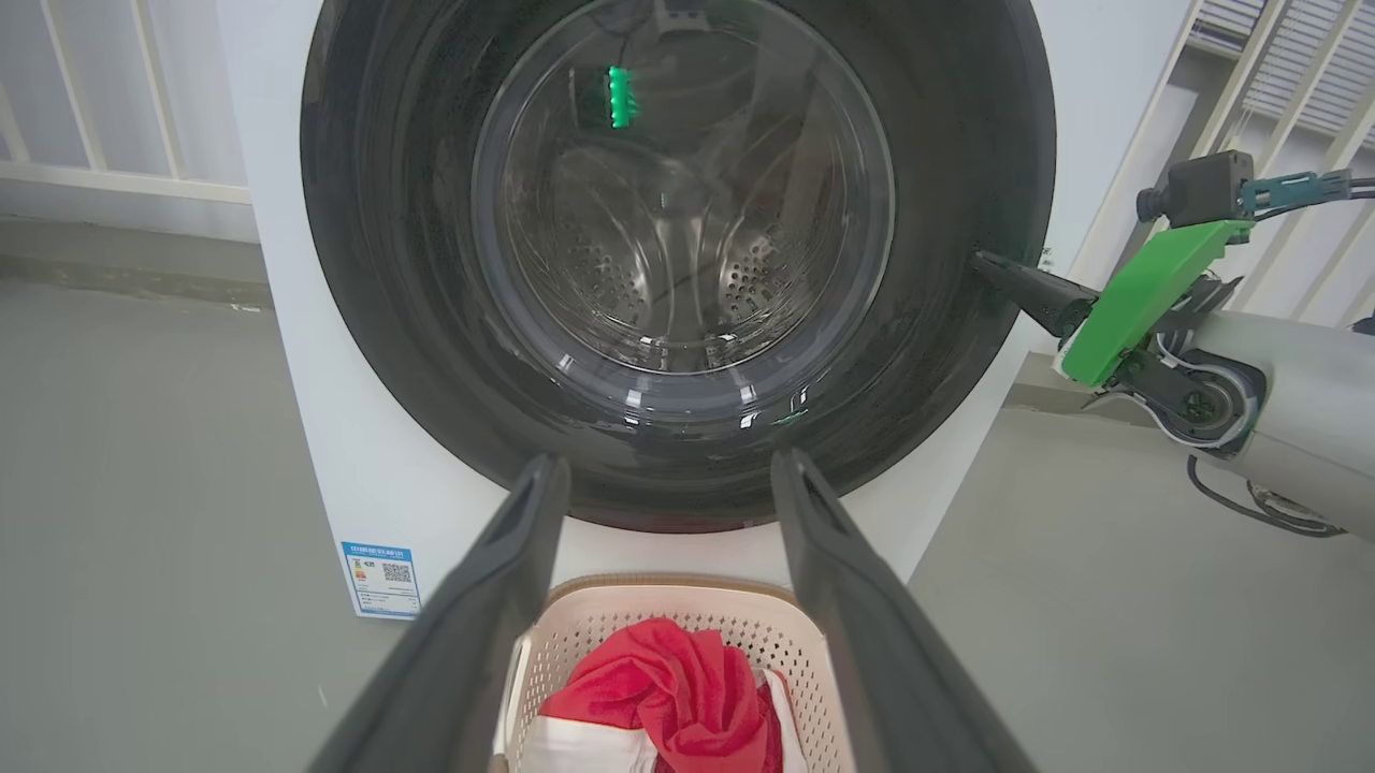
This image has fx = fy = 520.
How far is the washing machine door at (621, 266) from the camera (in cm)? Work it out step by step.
Real size ≈ 43.9 cm
Edges: (322, 266), (967, 266)
Apparent size = 967 − 322 = 645 px
Depth = focal length × real size / apparent size = 520 × 43.9 / 645 = 35.4 cm
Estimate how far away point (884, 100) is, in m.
0.321
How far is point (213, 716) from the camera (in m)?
0.484
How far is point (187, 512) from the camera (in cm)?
68.6
